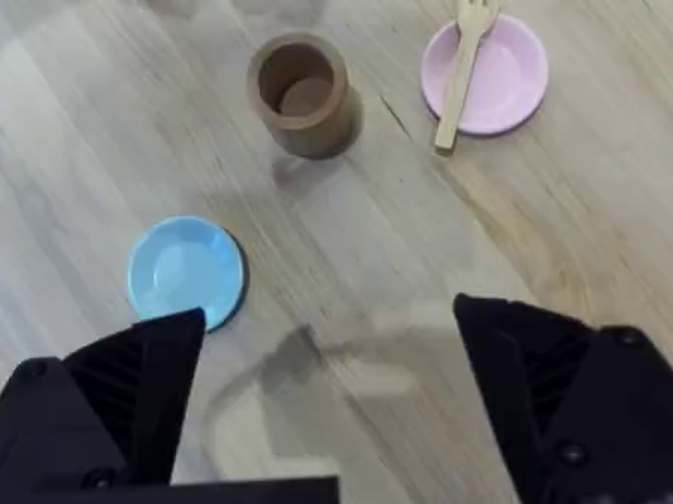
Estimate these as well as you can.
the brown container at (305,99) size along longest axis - 3.0 in
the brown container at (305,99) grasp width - 2.1 in
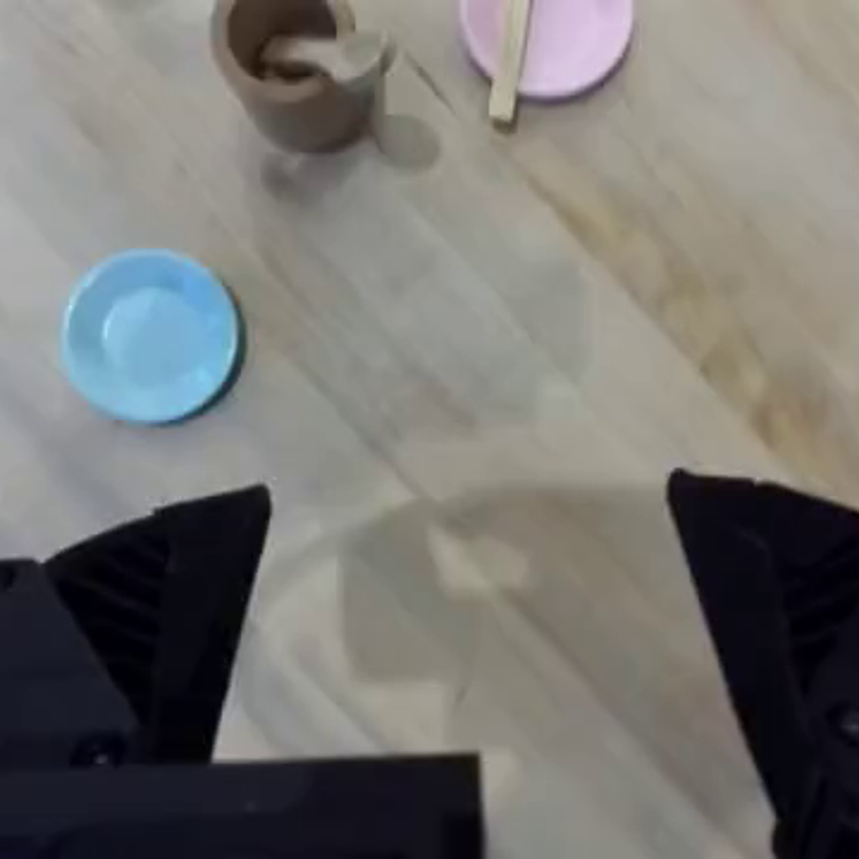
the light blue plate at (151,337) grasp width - 3.2 in
